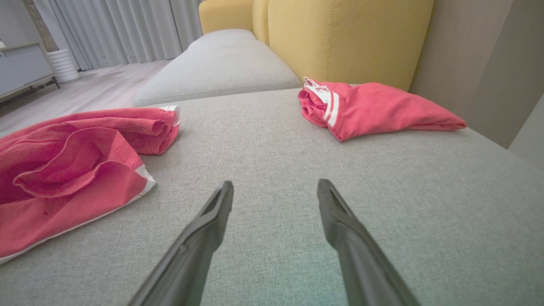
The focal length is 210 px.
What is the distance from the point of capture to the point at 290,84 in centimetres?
66.9

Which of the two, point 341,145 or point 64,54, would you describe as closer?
point 341,145

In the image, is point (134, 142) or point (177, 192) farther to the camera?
point (134, 142)

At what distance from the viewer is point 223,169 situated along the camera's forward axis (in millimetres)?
229

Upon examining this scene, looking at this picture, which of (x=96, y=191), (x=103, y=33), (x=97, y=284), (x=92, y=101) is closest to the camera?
(x=97, y=284)

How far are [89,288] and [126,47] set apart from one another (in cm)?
425.8

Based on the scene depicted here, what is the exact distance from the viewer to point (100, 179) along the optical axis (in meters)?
0.193

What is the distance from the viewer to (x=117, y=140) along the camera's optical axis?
21.7cm

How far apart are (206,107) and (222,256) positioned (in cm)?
28.9

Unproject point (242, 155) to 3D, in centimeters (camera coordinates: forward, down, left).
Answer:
(24.7, -1.7, 3.5)

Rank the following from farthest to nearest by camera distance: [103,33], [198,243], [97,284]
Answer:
1. [103,33]
2. [97,284]
3. [198,243]

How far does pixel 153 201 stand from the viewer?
20.0 centimetres

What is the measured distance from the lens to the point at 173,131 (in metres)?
0.275

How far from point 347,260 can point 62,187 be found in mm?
259

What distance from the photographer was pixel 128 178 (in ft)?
0.637

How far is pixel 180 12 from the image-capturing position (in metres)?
3.058

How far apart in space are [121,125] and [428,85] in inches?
29.71

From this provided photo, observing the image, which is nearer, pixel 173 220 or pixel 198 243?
pixel 198 243

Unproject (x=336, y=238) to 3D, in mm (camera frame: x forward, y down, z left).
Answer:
(79, 26, -24)

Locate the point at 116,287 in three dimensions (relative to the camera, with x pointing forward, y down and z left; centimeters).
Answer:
(14.9, 8.6, 11.4)

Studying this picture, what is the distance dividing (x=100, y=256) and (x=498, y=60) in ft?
2.562

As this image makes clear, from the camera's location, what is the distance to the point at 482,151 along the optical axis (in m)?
0.251

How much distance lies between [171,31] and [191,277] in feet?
13.477
